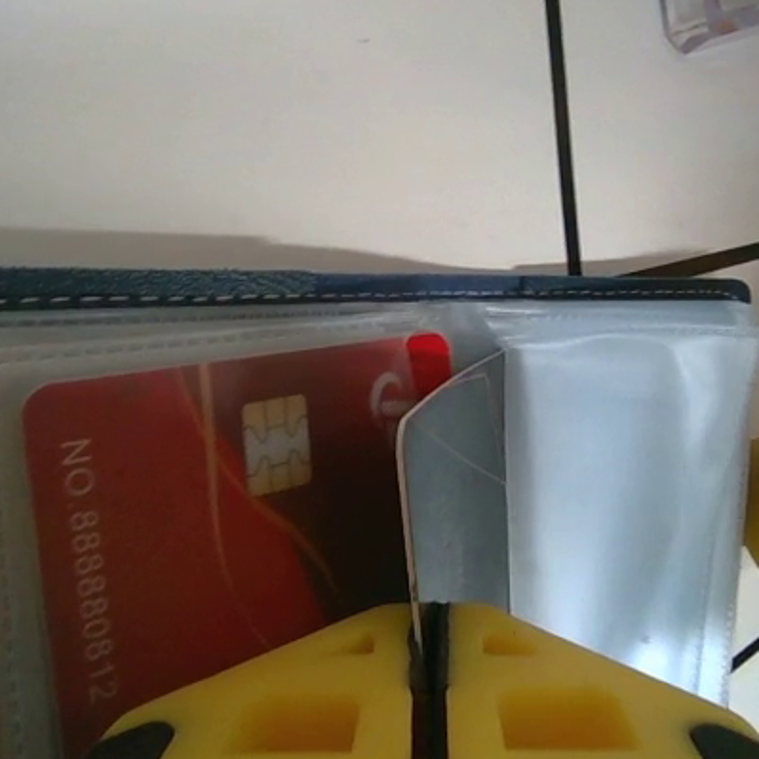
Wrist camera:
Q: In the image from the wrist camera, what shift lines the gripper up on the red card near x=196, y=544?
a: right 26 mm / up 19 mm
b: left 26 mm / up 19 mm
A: b
